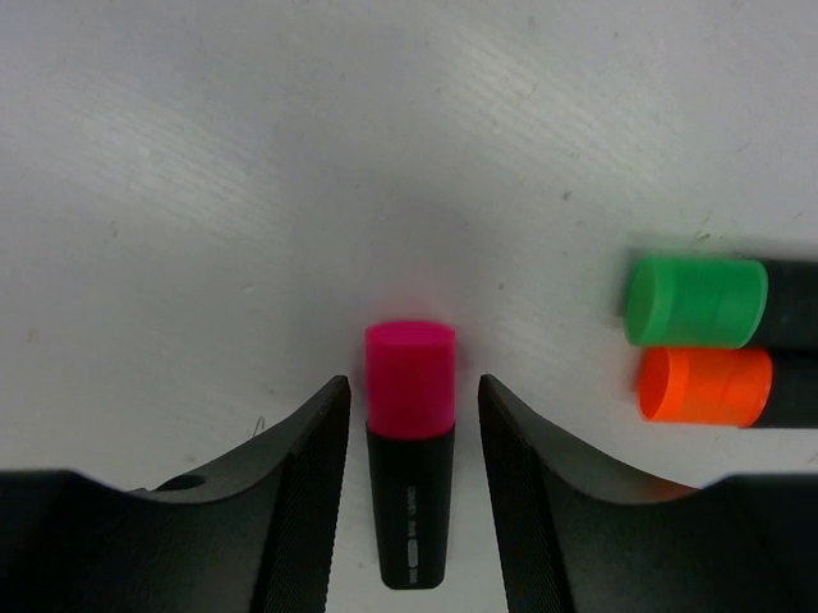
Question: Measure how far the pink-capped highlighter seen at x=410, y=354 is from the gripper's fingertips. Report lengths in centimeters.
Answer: 1.2

